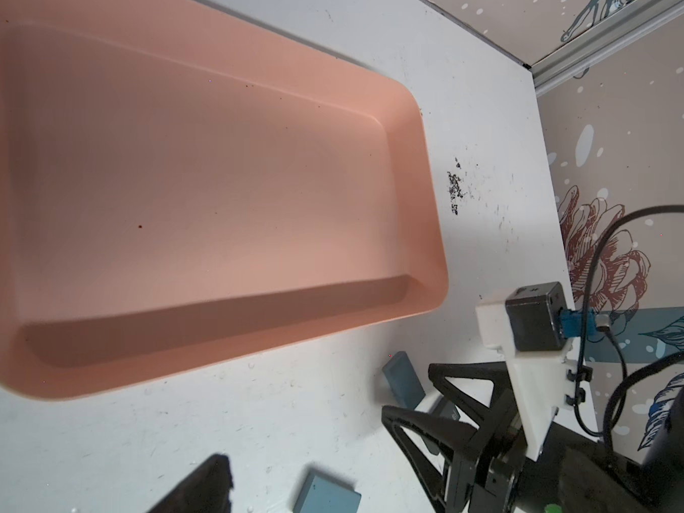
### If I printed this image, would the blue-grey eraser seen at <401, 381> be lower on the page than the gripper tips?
no

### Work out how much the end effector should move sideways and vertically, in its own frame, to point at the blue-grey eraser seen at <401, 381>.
right by 0.3 inches, down by 4.8 inches

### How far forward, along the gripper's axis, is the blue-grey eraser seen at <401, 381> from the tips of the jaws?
about 6.4 inches

